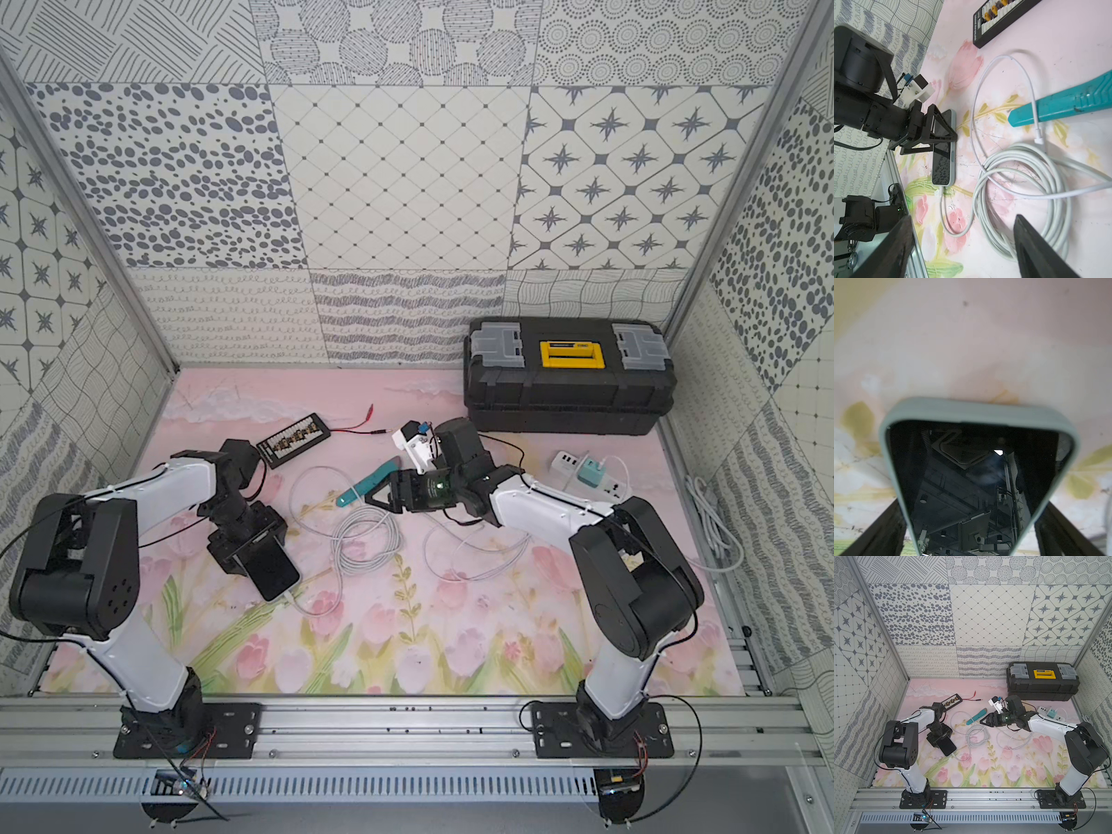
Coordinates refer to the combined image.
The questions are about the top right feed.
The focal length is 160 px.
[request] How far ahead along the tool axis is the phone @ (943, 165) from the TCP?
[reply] 19.5 centimeters
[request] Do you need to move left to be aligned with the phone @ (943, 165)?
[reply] yes
